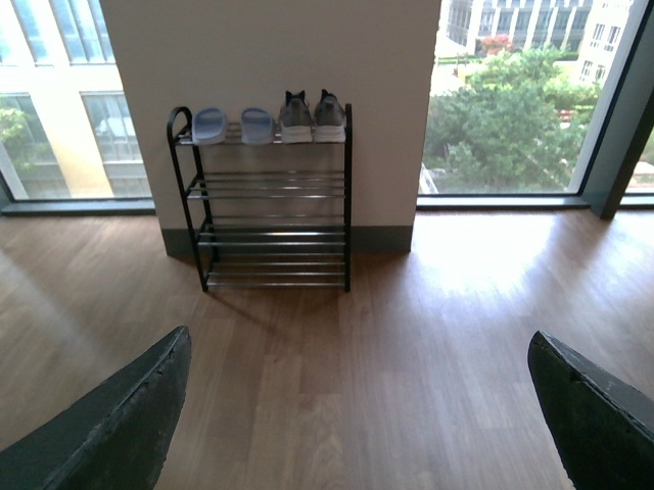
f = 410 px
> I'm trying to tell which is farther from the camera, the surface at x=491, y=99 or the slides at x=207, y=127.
surface at x=491, y=99
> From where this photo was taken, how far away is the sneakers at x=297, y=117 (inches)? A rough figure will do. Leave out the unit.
46
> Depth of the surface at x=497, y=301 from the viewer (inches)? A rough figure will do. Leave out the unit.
49
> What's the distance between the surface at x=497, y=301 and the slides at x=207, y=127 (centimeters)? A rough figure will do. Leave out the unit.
102
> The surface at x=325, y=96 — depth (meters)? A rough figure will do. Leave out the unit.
1.21
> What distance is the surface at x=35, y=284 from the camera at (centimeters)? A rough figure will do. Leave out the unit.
136
